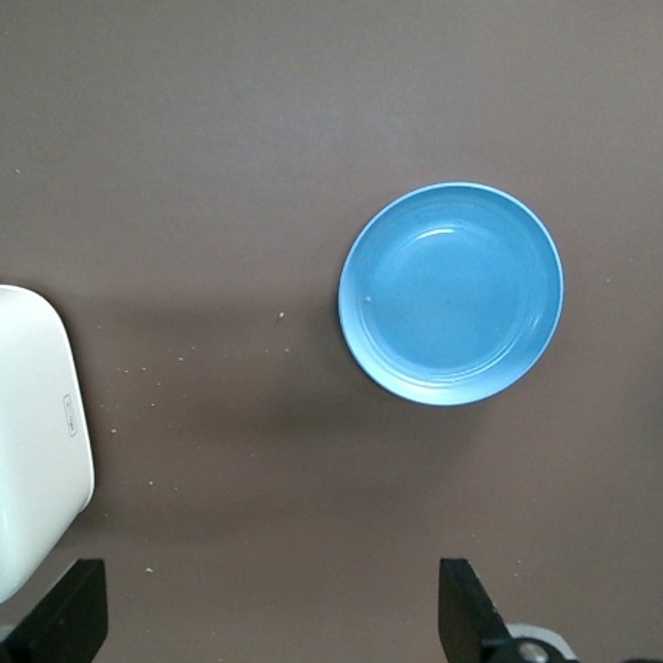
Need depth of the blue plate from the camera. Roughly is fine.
around 20 in
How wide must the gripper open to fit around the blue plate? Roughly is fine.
around 8 in
